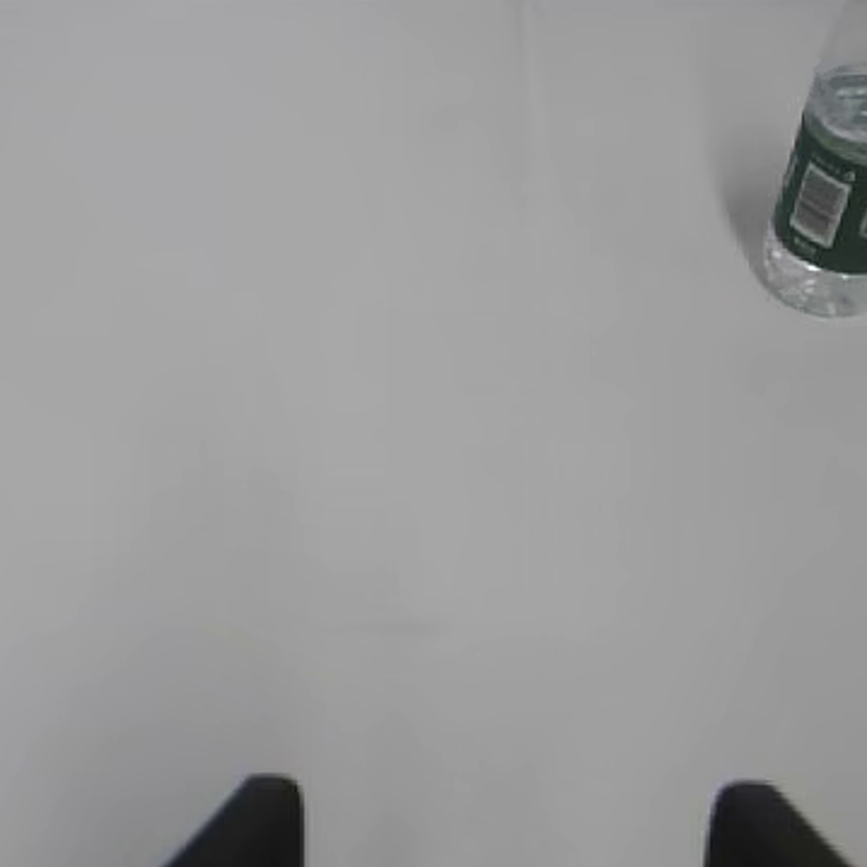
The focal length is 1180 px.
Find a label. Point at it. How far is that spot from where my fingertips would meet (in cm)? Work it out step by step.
Where the fingertips would meet: pixel (517, 834), depth ≈ 12.0 cm
Label: pixel (846, 216), depth ≈ 46.9 cm
Forward = object depth - fingertip depth = 46.9 - 12.0 = 34.9 cm
Right of the fingertips ≈ 13.6 cm
Down from the fingertips ≈ -15.2 cm
Distance = √(forward² + right² + down²) = √(34.9² + 13.6² + (-15.2)²) = 40.4 cm
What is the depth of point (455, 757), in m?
0.37
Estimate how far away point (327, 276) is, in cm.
52.0
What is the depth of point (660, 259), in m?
0.54
